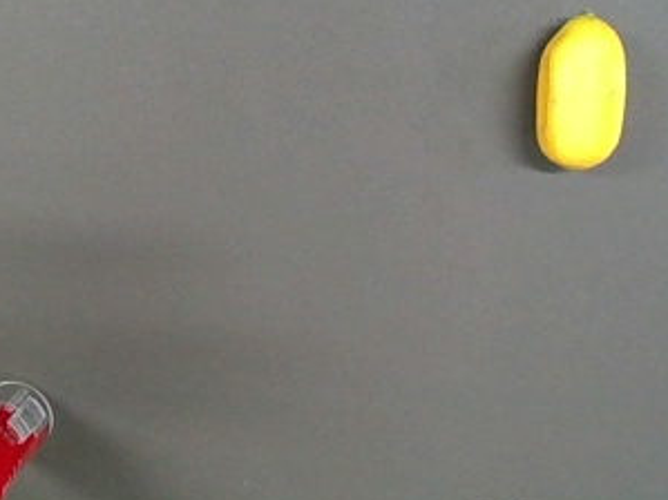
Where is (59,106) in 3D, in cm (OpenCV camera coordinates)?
(-17.3, -9.1, 52.8)

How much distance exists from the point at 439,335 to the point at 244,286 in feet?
0.429

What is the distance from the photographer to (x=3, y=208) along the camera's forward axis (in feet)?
1.793

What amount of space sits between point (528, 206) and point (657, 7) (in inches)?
5.42

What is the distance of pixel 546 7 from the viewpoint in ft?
1.680

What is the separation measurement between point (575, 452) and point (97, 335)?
330 millimetres

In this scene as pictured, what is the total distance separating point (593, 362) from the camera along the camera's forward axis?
0.574 metres

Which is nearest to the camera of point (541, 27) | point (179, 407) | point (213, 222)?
point (541, 27)

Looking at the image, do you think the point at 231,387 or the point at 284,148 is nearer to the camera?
the point at 284,148

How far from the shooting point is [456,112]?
52.9 centimetres

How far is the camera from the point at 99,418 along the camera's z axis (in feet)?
1.928

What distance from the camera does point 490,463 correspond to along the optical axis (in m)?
0.595

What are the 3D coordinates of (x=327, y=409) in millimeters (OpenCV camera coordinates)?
(-6, 107, 585)

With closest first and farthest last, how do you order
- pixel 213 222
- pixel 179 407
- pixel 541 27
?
pixel 541 27 → pixel 213 222 → pixel 179 407

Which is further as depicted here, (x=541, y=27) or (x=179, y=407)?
(x=179, y=407)

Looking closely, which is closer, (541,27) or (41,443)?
(541,27)

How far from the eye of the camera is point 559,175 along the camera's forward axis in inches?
21.24

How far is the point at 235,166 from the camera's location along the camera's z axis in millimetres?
539

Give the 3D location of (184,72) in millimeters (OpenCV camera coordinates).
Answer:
(-93, -109, 522)

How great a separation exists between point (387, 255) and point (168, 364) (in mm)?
165

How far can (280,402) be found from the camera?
583 millimetres

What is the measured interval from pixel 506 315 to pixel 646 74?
0.560 feet

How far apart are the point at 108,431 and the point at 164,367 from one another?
0.065 meters
